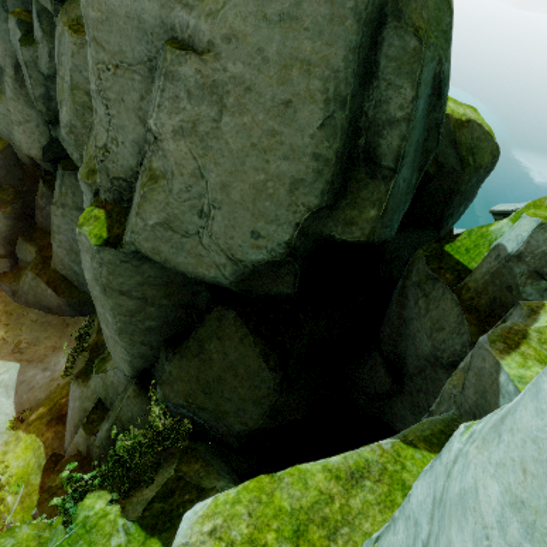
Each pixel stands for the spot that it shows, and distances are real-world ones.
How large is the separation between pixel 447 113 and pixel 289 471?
774 centimetres

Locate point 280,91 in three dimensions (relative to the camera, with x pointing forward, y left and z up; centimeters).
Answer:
(533, -9, 224)

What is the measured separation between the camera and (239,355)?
780 cm

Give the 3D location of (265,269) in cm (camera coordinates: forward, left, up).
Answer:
(688, 13, 10)

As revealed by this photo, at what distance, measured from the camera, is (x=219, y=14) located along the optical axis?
5.08 m

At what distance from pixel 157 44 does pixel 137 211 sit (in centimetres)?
238

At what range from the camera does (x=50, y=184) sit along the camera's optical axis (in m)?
19.9

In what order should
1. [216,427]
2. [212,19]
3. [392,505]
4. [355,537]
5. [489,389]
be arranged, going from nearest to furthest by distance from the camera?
[355,537]
[392,505]
[489,389]
[212,19]
[216,427]

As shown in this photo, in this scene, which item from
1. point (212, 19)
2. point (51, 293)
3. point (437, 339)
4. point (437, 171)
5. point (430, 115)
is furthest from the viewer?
point (51, 293)

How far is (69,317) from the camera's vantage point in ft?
68.0

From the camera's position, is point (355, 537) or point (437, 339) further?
point (437, 339)

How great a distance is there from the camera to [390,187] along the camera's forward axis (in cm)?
627

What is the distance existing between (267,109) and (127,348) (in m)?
5.84

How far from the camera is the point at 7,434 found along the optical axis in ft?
54.0

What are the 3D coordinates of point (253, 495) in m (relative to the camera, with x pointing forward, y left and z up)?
(3.38, 0.14, -1.56)

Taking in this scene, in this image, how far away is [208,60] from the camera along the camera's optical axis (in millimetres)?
5339

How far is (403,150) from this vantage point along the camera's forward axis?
19.3 feet

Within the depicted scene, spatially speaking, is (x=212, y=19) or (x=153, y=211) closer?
(x=212, y=19)

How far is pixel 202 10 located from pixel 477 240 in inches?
239

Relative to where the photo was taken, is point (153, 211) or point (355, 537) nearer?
point (355, 537)

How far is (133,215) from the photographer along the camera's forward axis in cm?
686

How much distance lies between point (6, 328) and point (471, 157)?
63.9 ft

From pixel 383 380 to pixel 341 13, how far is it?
256 inches
